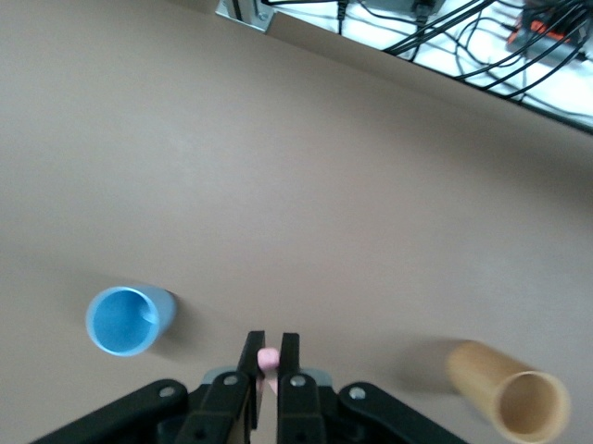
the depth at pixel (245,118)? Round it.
53 centimeters
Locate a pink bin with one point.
Pink bin not visible
